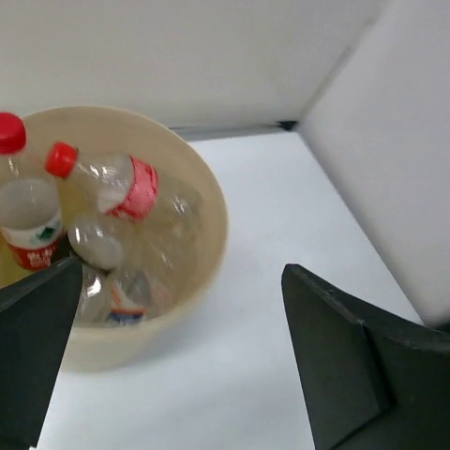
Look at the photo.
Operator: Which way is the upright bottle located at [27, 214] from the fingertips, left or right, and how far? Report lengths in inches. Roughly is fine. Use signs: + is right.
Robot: -6
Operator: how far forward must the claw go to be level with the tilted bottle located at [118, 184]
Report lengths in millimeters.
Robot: 164
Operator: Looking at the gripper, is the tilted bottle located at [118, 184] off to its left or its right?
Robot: left
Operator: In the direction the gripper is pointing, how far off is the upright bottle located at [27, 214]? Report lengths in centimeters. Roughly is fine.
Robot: 14
